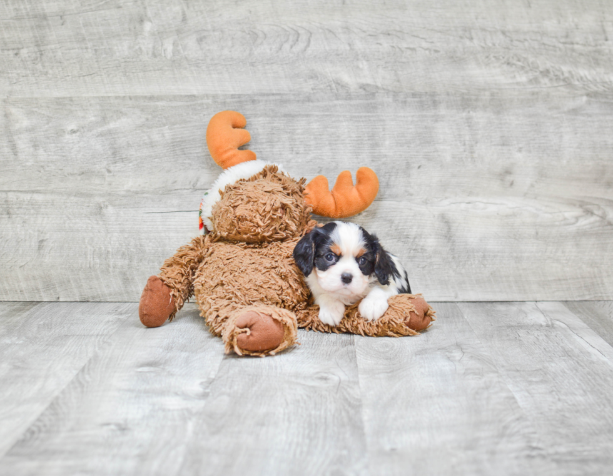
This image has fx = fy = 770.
**Question:** Can you estimate how wide the orange antler at pixel (343, 193) actually is?
**Answer:** About 6.5 centimetres, judging by the image.

**Question:** Tell me how wide the puppy at pixel (348, 270) is.
**Answer:** Probably around 13.5 centimetres.

**Question:** Tell me if the brown plush toy at pixel (263, 253) would slide into a 25 centimetres opening without touching the sides. True or false?
**Answer:** false

**Question:** Not the pixel distance, the real one: how far is the brown plush toy at pixel (263, 253) from the orange antler at pixel (343, 193)?
**Answer:** 16.2 centimetres or so.

